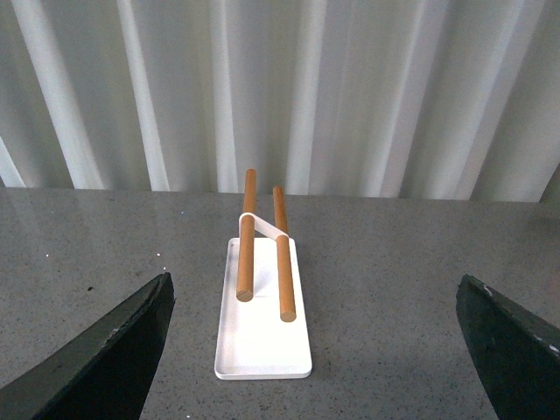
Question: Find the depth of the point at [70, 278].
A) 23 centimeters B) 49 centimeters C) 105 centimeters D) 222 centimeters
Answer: B

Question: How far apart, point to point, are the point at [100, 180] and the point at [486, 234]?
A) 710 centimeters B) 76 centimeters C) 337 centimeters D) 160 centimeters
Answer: B

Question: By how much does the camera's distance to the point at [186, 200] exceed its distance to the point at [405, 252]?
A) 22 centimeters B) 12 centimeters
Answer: B

